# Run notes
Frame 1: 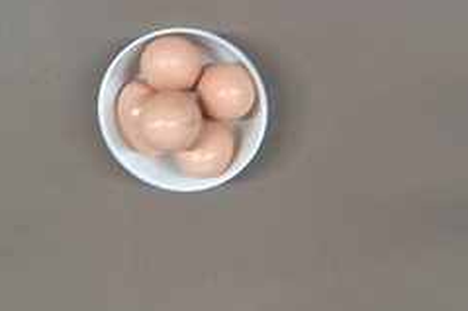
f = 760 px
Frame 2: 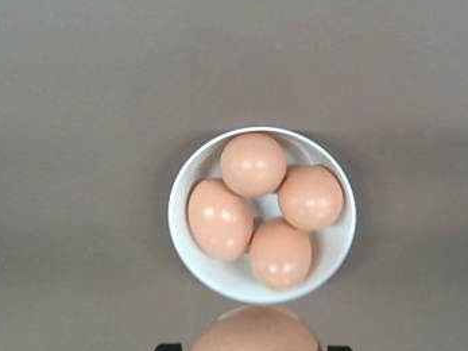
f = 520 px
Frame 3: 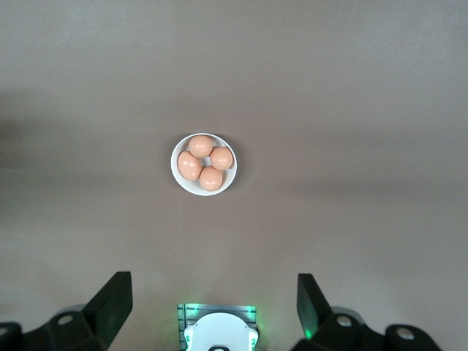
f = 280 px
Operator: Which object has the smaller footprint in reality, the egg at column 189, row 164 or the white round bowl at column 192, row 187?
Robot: the egg
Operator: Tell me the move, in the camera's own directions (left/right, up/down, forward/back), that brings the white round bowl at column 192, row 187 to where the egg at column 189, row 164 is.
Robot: left 3 millimeters; up 40 millimeters; back 23 millimeters
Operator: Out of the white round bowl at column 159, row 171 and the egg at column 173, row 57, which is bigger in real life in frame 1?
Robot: the white round bowl
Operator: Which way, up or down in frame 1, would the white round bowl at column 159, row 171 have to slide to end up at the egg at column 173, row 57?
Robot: up
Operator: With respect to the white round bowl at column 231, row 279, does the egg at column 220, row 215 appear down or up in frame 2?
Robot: up
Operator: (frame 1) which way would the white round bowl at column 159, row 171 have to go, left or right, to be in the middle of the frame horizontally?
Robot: right
